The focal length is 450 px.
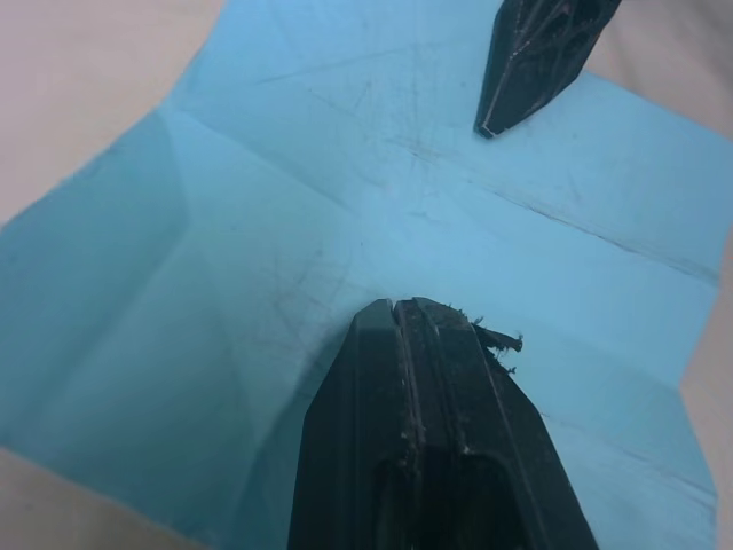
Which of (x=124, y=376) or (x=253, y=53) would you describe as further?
(x=253, y=53)

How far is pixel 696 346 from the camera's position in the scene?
11.0 cm

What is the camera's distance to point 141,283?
3.54 inches

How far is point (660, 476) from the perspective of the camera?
93 millimetres

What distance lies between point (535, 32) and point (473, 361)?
0.096 meters

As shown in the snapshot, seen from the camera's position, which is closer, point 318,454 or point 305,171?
point 318,454

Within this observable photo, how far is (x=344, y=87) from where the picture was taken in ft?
0.387

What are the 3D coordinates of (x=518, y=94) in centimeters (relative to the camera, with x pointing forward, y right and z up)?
(12.2, 4.1, 4.9)

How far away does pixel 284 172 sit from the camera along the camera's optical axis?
0.350ft

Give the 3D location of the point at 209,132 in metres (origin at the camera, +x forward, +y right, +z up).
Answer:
(0.105, -0.037, 0.033)

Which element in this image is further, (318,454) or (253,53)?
(253,53)

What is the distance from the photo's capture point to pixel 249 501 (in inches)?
3.03

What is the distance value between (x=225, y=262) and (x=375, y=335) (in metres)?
0.041

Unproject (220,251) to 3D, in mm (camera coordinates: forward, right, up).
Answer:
(97, -32, 5)

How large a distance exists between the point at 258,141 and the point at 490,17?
0.080m

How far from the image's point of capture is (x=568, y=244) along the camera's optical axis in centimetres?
11.5

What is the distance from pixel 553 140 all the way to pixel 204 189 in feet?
0.310

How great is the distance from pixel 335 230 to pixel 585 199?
6.9 centimetres

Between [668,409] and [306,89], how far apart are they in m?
0.115

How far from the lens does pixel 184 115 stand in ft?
0.347

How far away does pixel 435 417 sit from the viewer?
0.060 metres
